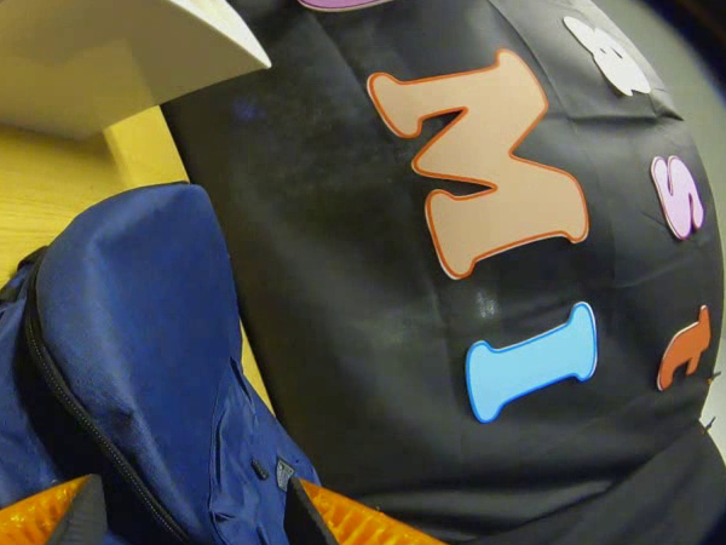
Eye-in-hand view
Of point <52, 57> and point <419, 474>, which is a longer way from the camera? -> point <419, 474>
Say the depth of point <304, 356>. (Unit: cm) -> 62.9
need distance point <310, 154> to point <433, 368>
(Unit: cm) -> 44.3
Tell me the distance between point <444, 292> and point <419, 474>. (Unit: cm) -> 39.8
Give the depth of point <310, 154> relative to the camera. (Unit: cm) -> 59.2
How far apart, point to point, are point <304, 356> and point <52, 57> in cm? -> 58.9
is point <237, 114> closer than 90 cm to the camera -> yes
